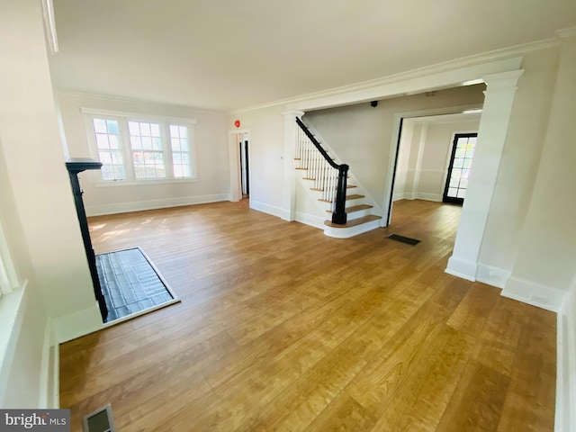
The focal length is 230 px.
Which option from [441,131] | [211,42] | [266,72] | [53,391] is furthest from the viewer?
[441,131]

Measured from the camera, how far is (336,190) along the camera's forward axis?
174 inches

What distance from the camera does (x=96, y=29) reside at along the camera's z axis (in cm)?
214

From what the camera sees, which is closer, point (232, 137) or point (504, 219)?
point (504, 219)

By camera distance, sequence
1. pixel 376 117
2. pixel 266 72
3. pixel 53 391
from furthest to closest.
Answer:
pixel 376 117 > pixel 266 72 > pixel 53 391

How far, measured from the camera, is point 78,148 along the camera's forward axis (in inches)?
191

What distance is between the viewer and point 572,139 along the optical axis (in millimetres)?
2094

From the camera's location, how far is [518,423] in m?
1.32

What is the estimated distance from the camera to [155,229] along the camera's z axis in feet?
14.7

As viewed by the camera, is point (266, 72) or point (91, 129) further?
point (91, 129)

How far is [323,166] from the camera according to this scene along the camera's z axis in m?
4.65

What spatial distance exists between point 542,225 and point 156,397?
141 inches

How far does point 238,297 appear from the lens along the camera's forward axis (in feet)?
7.85

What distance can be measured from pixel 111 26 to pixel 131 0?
59 cm

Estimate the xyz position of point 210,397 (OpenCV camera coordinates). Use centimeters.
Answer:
(-47, 110, 142)

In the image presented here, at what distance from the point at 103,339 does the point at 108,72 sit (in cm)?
361

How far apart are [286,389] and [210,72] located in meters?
3.71

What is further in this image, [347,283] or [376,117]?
[376,117]

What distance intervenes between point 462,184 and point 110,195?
9.99 meters

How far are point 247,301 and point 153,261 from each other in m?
1.67

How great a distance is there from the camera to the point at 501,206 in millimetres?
2609

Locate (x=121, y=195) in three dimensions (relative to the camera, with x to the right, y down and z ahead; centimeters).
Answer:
(-395, -48, 550)

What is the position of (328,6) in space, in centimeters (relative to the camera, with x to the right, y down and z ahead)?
(30, -158, 175)
